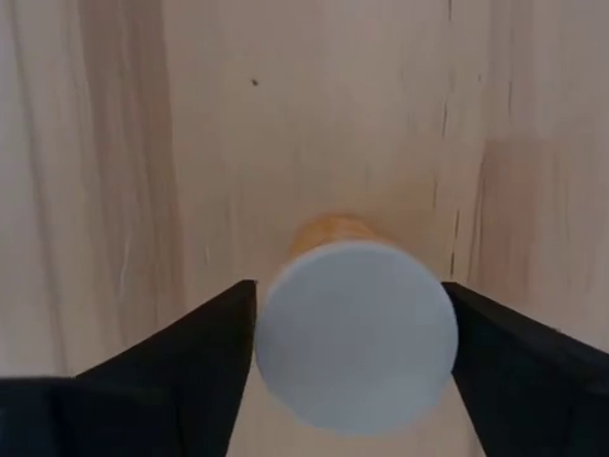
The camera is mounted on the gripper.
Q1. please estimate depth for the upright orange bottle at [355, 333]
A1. 87mm.

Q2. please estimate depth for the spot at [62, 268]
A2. 156mm.

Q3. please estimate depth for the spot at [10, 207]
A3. 152mm.

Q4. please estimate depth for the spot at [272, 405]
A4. 164mm.

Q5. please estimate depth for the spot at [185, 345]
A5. 69mm.

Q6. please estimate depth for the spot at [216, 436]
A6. 74mm.

